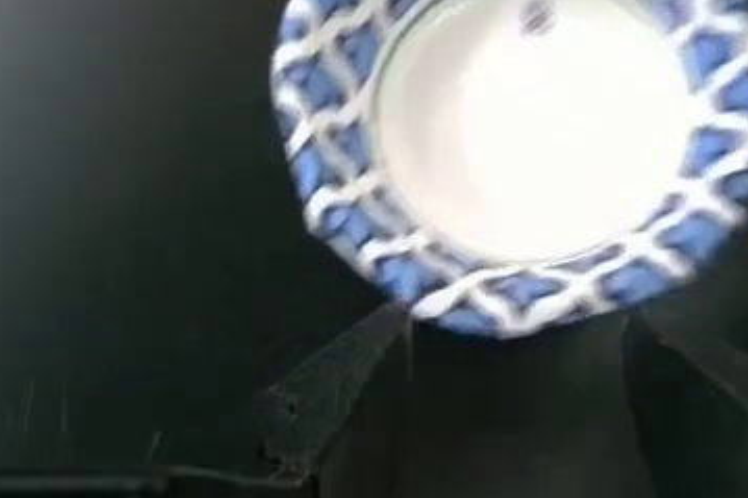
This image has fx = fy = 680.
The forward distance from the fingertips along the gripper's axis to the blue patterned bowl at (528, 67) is 195 mm.
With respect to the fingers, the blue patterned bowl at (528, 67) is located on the right.
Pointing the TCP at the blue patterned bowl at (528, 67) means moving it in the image up.
